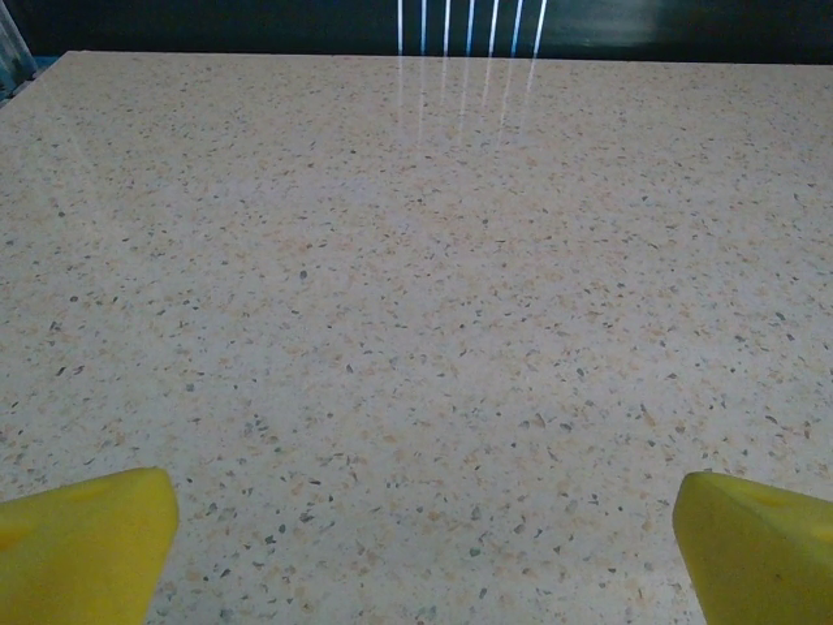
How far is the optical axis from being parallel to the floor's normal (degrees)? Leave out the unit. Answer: 42
